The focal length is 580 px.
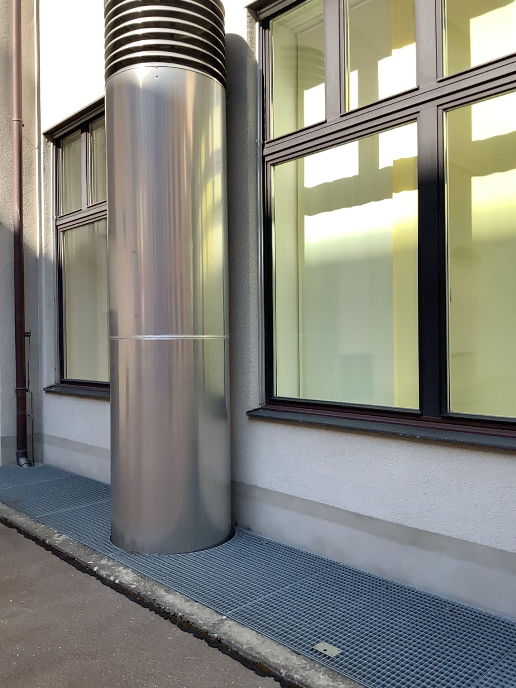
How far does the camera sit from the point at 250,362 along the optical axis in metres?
4.06

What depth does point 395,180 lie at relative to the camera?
148 inches

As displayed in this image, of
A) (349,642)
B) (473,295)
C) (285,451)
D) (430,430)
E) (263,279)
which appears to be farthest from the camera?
(263,279)

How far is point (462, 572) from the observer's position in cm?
286

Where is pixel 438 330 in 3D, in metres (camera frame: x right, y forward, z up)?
(0.98, 3.15, 0.06)

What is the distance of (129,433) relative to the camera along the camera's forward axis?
3.51 metres

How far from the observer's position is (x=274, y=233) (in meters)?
4.14

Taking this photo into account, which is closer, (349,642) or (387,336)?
(349,642)

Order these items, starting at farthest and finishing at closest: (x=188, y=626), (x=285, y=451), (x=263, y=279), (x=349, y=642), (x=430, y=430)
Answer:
1. (x=263, y=279)
2. (x=285, y=451)
3. (x=430, y=430)
4. (x=188, y=626)
5. (x=349, y=642)

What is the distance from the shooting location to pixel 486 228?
11.0ft

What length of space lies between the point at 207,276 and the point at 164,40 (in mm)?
1463

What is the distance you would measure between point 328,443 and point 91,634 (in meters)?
1.64

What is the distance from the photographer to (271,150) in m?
4.05

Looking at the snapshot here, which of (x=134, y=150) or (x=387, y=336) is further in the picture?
(x=387, y=336)

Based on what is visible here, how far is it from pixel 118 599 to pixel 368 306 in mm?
2366

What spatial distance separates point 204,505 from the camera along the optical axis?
3.61 metres

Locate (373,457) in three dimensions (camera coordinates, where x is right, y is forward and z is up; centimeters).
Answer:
(65, 326, -65)

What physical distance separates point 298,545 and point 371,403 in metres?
1.04

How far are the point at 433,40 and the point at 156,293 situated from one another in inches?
87.7

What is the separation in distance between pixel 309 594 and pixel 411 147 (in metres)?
2.72

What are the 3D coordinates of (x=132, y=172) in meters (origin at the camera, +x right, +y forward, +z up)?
(-0.77, 3.49, 1.03)

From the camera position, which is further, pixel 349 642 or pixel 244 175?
pixel 244 175

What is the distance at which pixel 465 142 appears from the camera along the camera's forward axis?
3.33 metres
